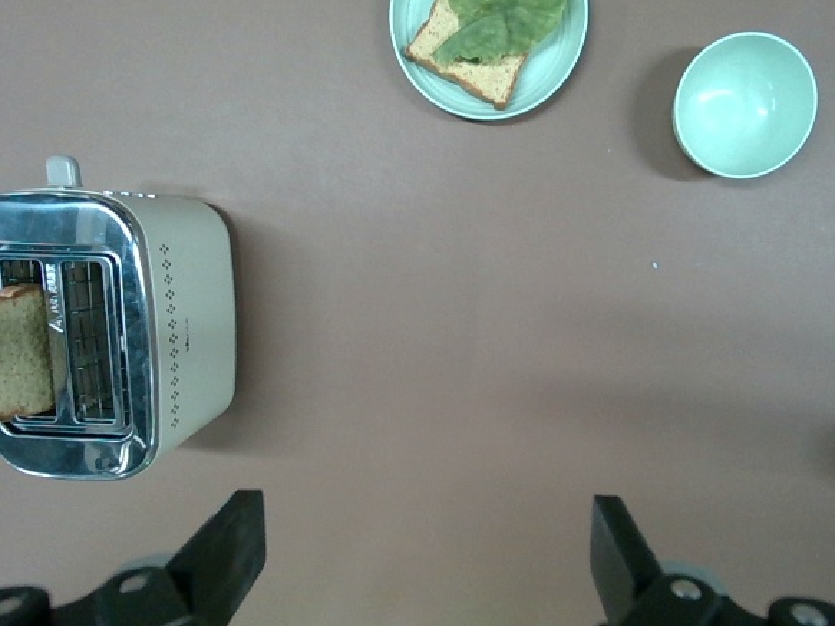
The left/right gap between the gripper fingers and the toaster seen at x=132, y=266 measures 0.26 m to the left.
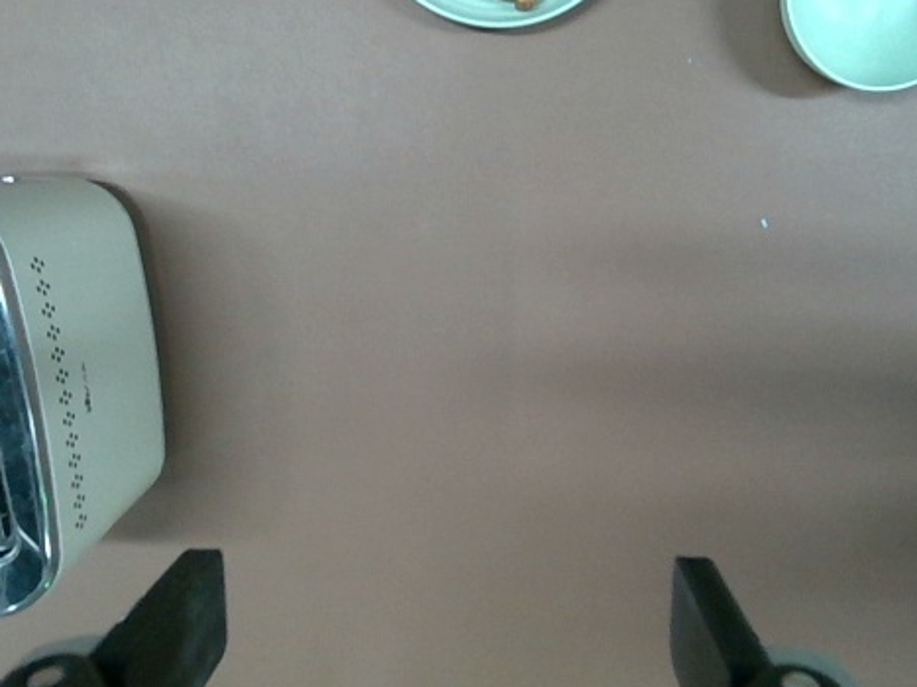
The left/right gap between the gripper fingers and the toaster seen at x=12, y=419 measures 0.26 m to the left.
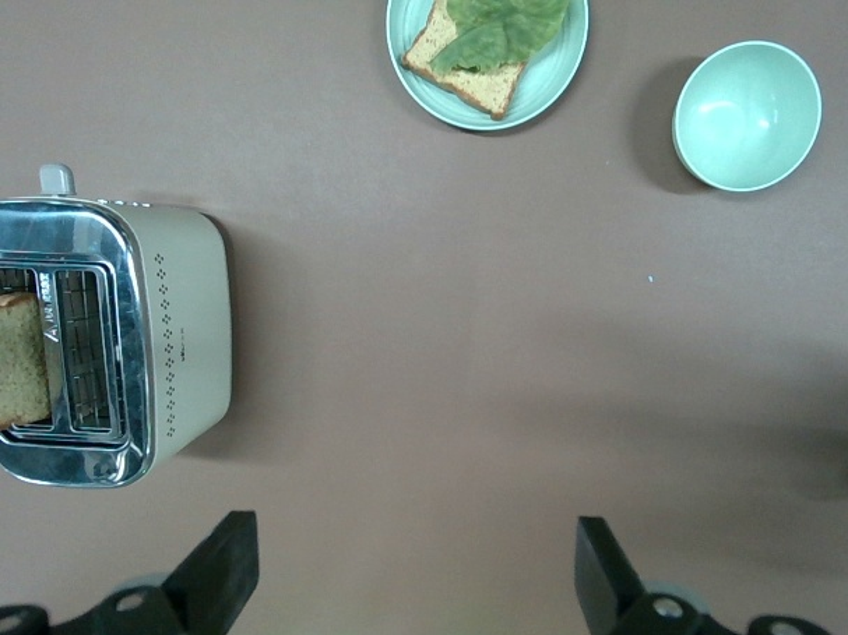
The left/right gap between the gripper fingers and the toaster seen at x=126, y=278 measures 0.25 m to the left.
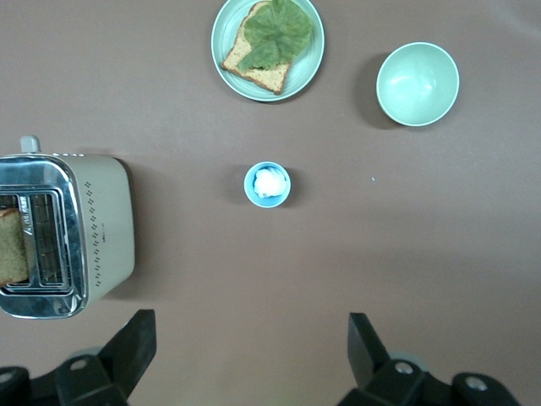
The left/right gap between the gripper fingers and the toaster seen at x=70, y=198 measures 0.28 m to the left.
